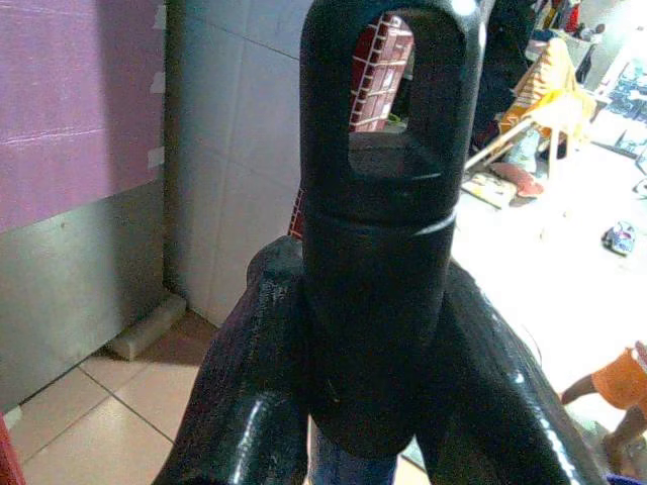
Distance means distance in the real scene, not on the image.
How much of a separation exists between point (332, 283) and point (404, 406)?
0.093 feet

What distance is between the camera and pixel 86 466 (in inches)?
31.91

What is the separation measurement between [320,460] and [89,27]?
68.5cm

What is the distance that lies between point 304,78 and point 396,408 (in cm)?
5.7

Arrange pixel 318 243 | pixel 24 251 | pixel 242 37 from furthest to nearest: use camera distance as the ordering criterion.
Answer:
pixel 242 37 → pixel 24 251 → pixel 318 243

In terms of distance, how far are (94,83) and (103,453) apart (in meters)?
0.713

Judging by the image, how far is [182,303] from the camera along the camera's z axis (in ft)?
3.691

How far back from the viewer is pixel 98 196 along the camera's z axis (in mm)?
716

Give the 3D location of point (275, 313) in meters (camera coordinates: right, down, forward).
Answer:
(-0.007, 0.012, 0.064)

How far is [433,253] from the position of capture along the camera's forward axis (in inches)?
2.34

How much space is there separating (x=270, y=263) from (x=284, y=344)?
1.7cm

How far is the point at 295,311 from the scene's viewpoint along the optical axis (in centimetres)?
6.6

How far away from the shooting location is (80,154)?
0.648m

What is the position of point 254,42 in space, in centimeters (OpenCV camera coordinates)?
(-12.6, -35.2, 75.0)

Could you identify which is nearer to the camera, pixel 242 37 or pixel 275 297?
pixel 275 297

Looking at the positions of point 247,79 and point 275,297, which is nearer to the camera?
point 275,297

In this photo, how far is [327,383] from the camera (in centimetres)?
7.0

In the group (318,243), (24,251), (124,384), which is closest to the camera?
(318,243)

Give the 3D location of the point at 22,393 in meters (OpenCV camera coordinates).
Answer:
(-0.572, 0.300, 0.782)

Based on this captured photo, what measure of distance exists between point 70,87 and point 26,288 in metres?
0.343

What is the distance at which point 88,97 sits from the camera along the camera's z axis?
62.0 cm

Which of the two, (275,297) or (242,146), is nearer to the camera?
(275,297)

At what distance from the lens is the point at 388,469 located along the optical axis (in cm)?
8.5
